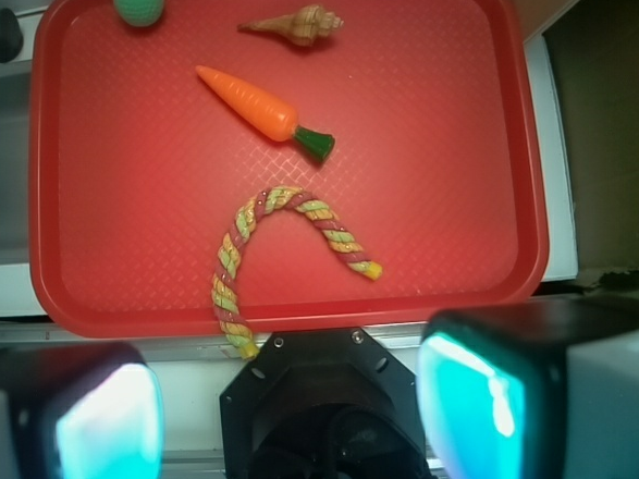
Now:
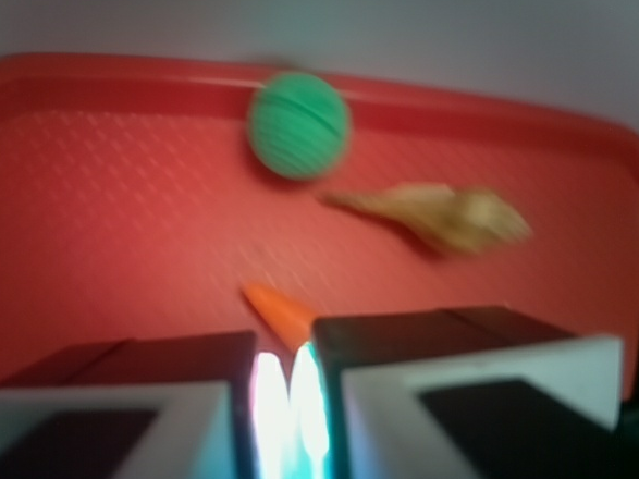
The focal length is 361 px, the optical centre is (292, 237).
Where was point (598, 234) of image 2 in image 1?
[434, 44]
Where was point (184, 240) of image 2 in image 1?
[180, 55]
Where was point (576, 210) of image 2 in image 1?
[418, 30]
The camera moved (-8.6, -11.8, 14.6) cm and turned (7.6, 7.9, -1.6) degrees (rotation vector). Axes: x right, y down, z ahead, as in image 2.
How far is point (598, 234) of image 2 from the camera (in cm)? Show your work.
In image 1: (434, 44)
Lens distortion: too large to triangulate
Depth ≈ 18.5 cm
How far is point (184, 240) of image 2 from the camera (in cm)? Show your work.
In image 1: (180, 55)
Lens distortion: small
Corrected for the turn = (180, 55) rotated by (-7.6, -7.9, 1.6) degrees = (135, 100)
Disparity in y = 100 - 240 = -140 px
Pixels from centre = 100 - 237 = -137 px
Depth = (focal length × move down - pixels from centre × move ahead) / disparity = (361 × (-11.8) - (-137) × 14.6) / (-140) = (-4259.8 - (-2000.2)) / (-140) = -2259.6 / (-140) = 16.1 cm
